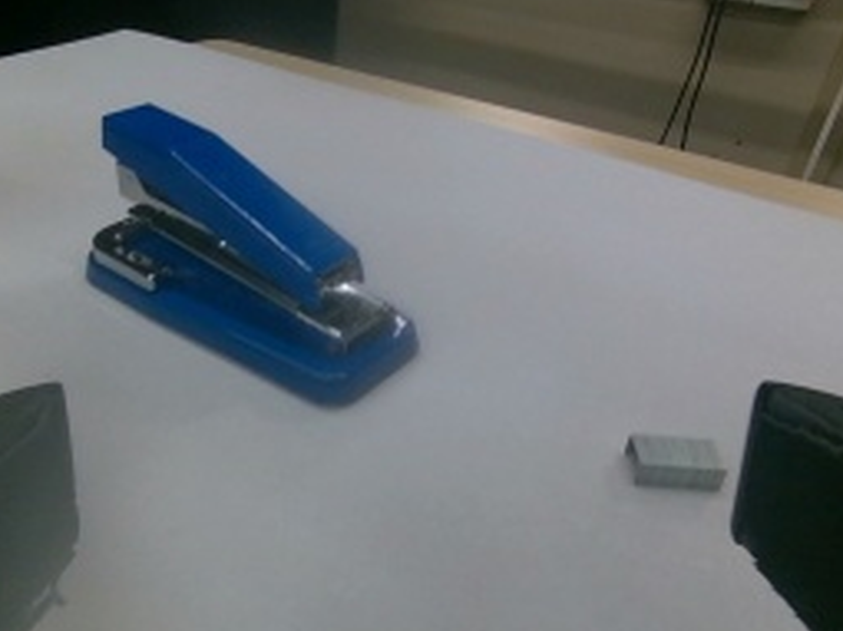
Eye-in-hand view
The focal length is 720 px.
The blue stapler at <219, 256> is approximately 0.057 meters in width.
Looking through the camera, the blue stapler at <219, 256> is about 0.250 meters away.
